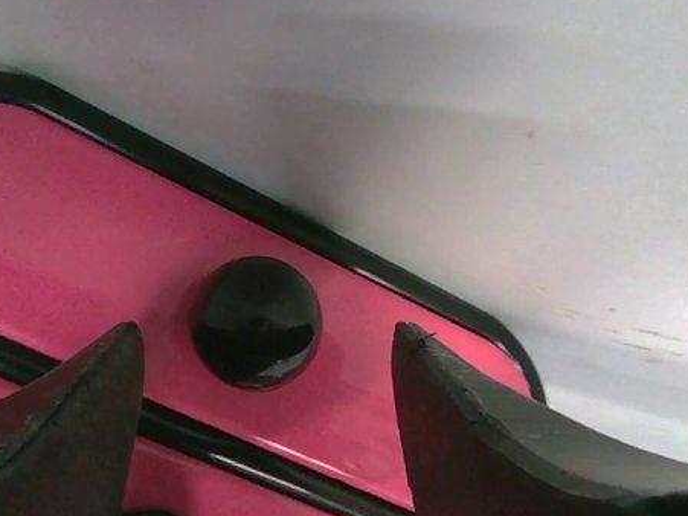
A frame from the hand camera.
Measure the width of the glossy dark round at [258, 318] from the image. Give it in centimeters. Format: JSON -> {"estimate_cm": 2.9}
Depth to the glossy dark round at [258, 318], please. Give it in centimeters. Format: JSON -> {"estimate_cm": 14.9}
